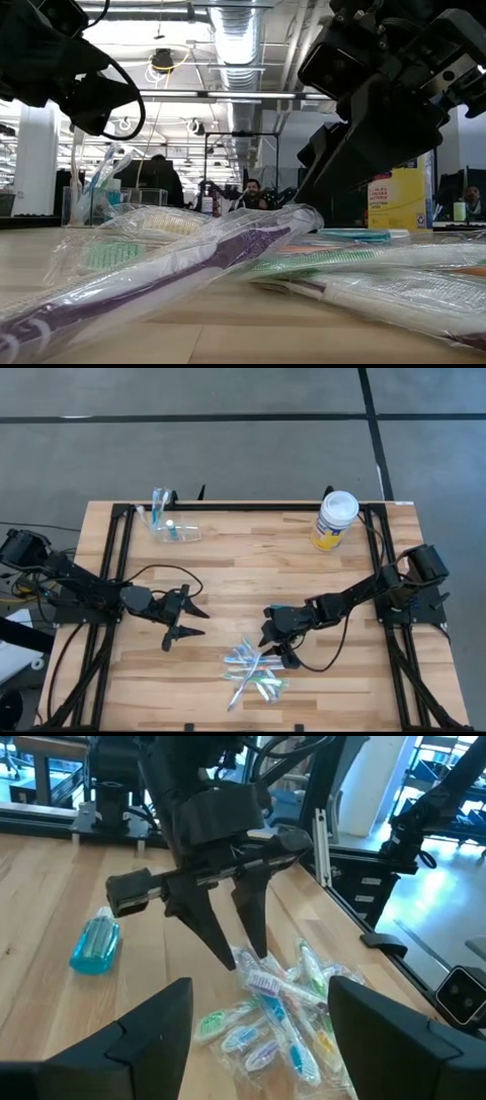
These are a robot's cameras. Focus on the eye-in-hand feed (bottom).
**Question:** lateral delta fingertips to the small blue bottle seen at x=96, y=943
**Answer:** Left: 141 millimetres

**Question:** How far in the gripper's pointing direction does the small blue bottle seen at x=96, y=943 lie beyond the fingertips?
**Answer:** 203 millimetres

